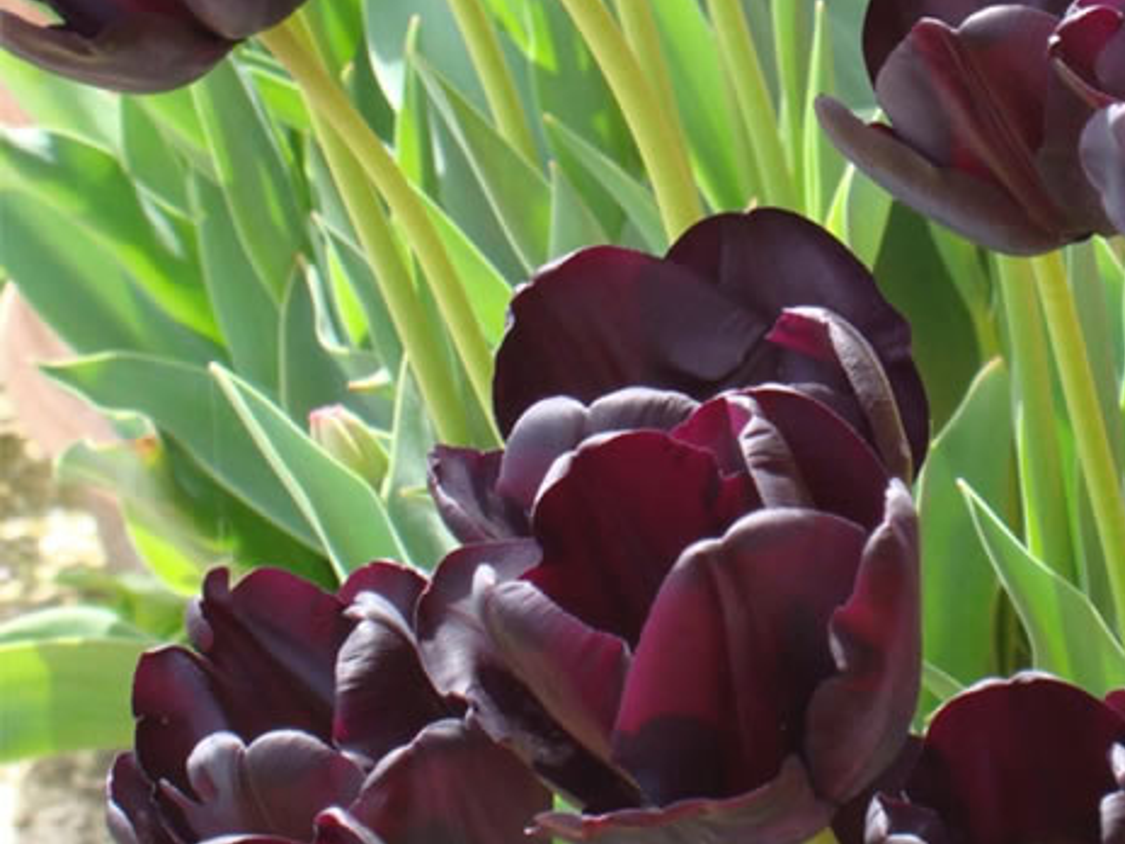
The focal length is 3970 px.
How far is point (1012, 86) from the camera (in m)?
0.633
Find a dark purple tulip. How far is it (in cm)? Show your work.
Location: (694, 631)
Edge pixels: (500, 738), (912, 510)
Apparent size = √((912 - 500)² + (738 - 510)²) = 471 px
Physical size ≈ 6.7 cm
Distance from the camera = focal length × physical size / apparent size = 3970 × 6.7 / 471 = 56.5 cm
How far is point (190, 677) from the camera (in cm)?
62.6
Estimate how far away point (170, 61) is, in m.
0.735
